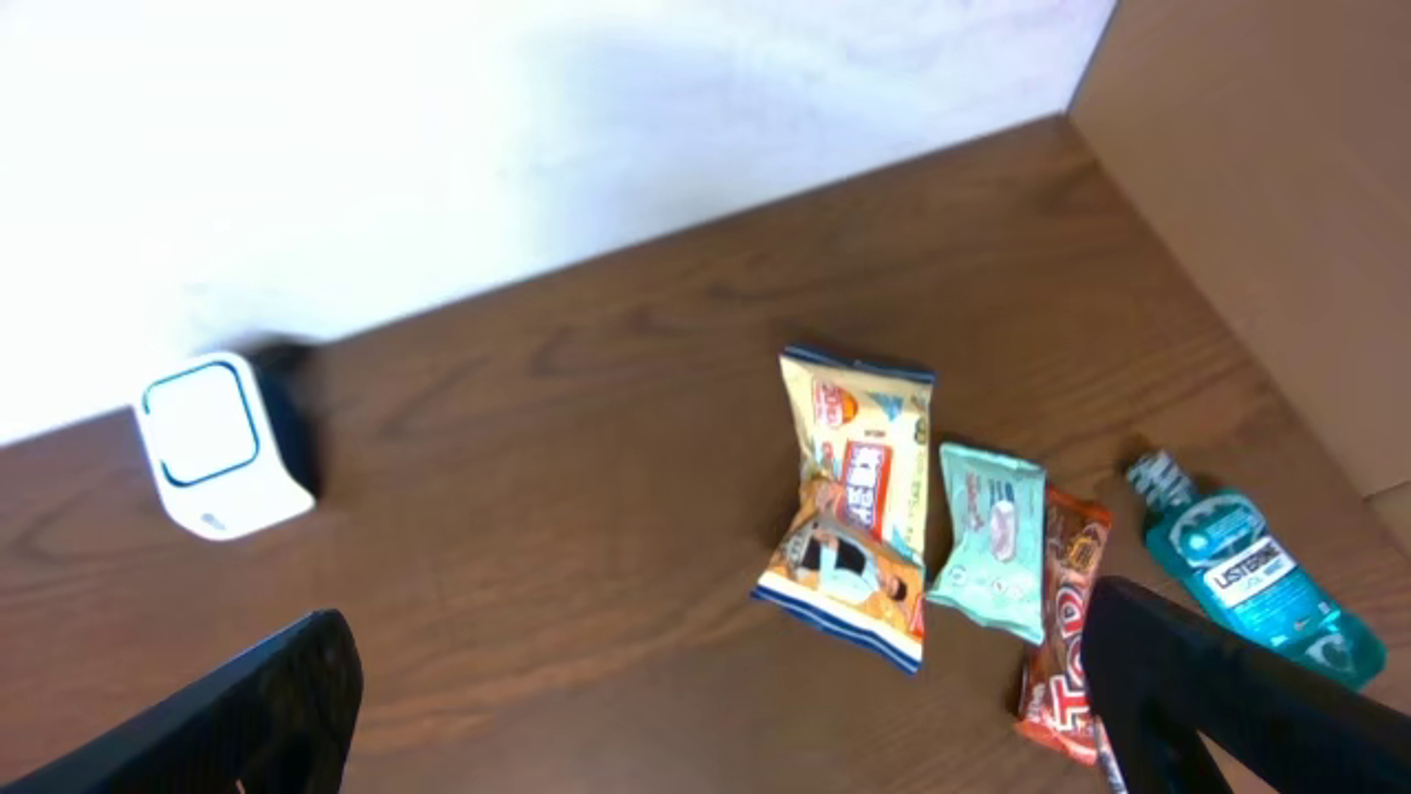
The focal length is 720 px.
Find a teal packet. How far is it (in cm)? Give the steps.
Position in the image: (986, 585)
Edge pixels: (984, 625), (999, 456)
Apparent size = √((999 − 984)² + (625 − 456)²) = 170 px
Actual size ≈ 12.3 cm
Distance = focal length × actual size ÷ apparent size = 720 × 12.3 ÷ 170 = 52.1 cm
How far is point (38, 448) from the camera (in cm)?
61.6
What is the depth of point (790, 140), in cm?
60.5
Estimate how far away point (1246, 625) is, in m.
0.46
